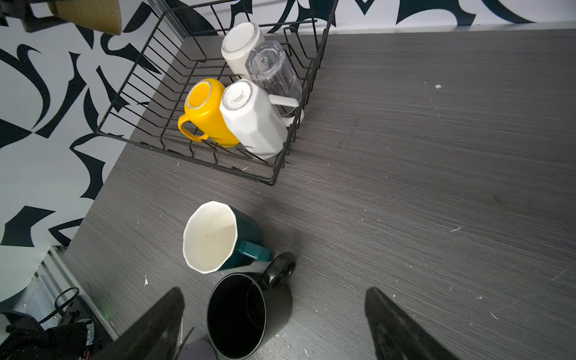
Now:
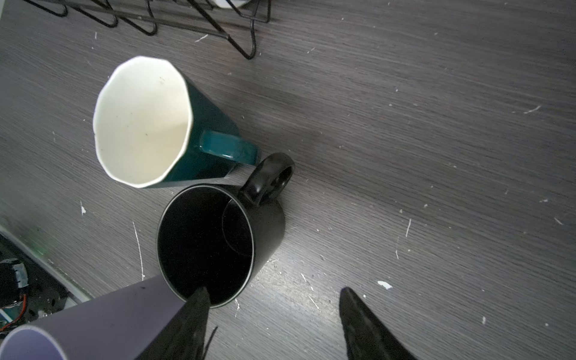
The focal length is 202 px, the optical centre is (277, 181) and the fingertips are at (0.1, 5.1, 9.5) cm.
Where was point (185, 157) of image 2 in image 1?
[231, 256]
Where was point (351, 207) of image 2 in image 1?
[340, 293]
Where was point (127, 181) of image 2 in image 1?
[197, 268]
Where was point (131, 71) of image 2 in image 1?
[208, 208]
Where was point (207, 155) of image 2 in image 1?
[242, 254]
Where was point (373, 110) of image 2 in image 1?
[351, 222]
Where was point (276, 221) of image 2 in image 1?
[285, 301]
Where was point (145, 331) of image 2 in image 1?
out of view
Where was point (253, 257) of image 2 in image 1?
[265, 326]
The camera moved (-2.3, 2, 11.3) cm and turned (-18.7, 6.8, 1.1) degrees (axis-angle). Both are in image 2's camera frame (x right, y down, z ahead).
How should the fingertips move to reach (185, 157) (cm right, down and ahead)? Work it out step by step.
Same point in image 1: (231, 256)
Lens distortion: small, but non-square pixels can throw off triangulation
Depth by eye ≈ 13.3 cm
Right of the camera = (x - centre x) · depth / focal length = (185 - 277) · 13.3 / 202 = -6.1 cm
Down from the camera = (y - centre y) · depth / focal length = (157 - 181) · 13.3 / 202 = -1.6 cm
From the fingertips = (right, down, depth) - fingertips = (-6.1, -1.6, 13.3) - (0.1, 5.1, 9.5) = (-6.2, -6.7, 3.8) cm
Is that point where the fingertips would close? no
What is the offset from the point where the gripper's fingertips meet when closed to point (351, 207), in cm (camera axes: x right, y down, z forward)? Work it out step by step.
Same point in image 1: (340, 293)
Lens distortion: small
Corrected for the turn = (340, 293) rotated by (18.7, -6.8, -1.1) degrees = (310, 215)
Shift in x = 310 - 351 = -41 px
Pixels from centre = 310 - 277 = 33 px
Depth = (focal length · move right - pixels from centre · move ahead) / shift = (202 · (-2.3) - 33 · 11.3) / (-41) = (-464.6 - 372.9) / (-41) = -837.5 / (-41) = 20.4 cm
Right of the camera ≈ 7.5 cm
Down from the camera ≈ 2.4 cm
From the fingertips = (right, down, depth) - fingertips = (7.5, 2.4, 20.4) - (0.1, 5.1, 9.5) = (7.4, -2.7, 10.9) cm
Is that point where the fingertips would close? no
